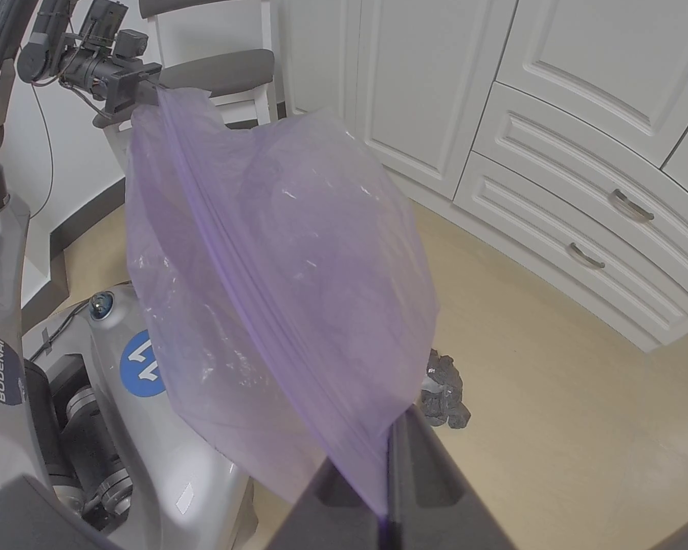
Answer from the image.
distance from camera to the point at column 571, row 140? It's about 38.7 cm away.
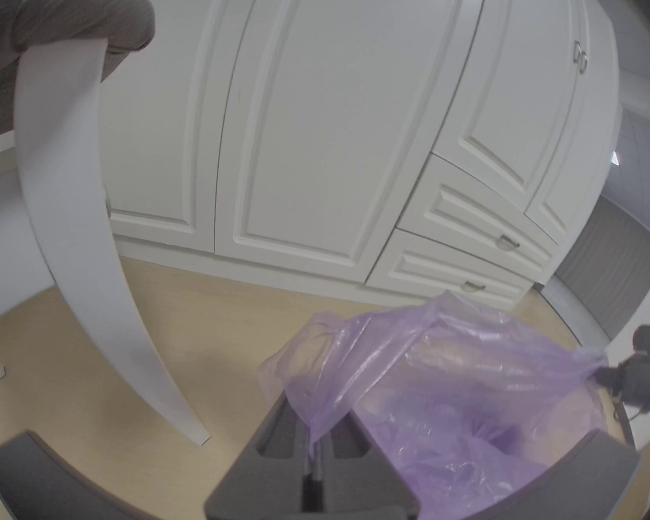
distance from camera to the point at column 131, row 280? It's about 40.2 cm away.
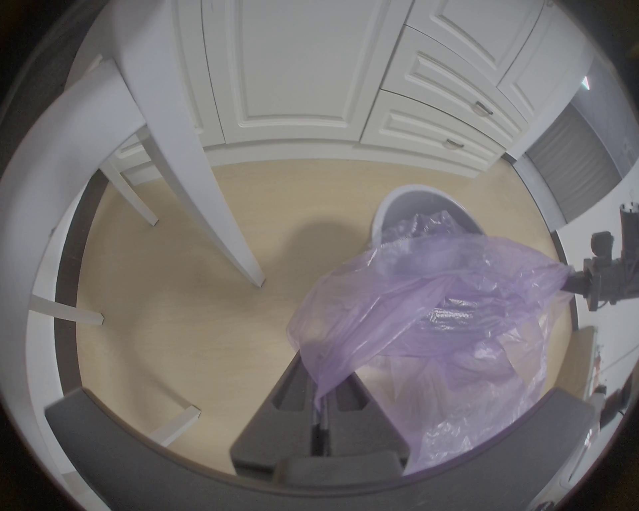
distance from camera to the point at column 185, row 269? It's about 34.3 cm away.
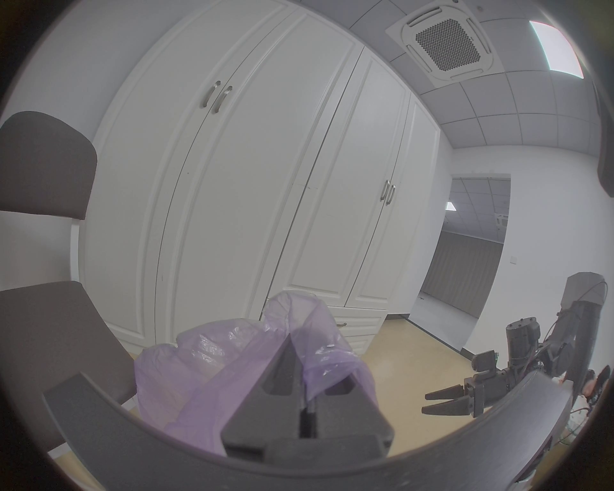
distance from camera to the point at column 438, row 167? It's about 177.3 cm away.
